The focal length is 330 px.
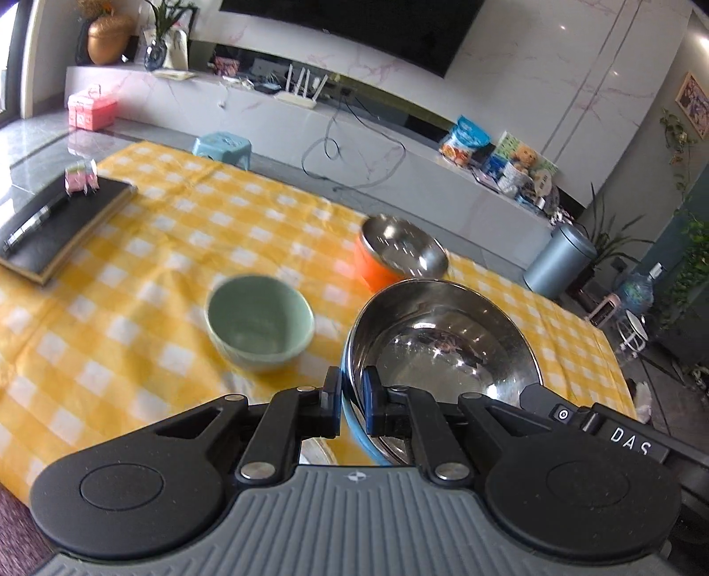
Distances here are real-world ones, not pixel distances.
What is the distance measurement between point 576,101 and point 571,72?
16.7cm

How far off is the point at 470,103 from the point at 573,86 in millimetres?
613

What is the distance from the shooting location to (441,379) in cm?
18.6

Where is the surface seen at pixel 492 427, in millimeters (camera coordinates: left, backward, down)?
(-35, -76, 34)

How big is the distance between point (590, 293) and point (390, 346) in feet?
7.791

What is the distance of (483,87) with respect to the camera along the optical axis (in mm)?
1315

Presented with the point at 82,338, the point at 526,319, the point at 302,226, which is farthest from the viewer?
the point at 526,319

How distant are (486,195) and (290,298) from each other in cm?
144.0

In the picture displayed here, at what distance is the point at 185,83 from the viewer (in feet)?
3.953

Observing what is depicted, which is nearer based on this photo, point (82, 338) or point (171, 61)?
point (82, 338)

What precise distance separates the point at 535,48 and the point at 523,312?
1.497 m

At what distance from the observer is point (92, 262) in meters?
0.282

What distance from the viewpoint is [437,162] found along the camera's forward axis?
140.9cm

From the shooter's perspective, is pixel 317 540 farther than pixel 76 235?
No

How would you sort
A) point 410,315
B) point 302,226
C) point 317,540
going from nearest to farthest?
1. point 317,540
2. point 410,315
3. point 302,226

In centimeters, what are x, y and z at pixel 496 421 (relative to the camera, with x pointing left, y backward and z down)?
(-3.8, -7.9, 3.4)

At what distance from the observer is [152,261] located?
32.1 cm

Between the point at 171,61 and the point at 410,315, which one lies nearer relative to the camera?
the point at 410,315

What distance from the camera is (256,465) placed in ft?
0.199

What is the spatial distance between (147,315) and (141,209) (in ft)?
0.609

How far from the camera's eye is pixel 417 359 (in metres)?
0.189

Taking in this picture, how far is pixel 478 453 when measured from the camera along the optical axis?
0.251 ft

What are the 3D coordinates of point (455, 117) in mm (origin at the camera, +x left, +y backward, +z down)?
(-506, -1449, -908)
